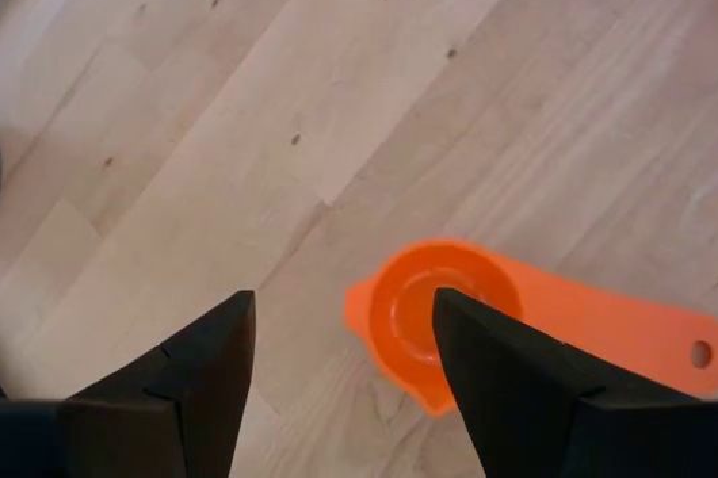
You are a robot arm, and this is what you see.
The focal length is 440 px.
1. How much does the wrist need to advance for the fingertips to be even with the orange cup?
0.035 meters
2. how to center the jaws on the orange cup? left or right, up or down, how much
Right by 0.115 meters / down by 0.031 meters
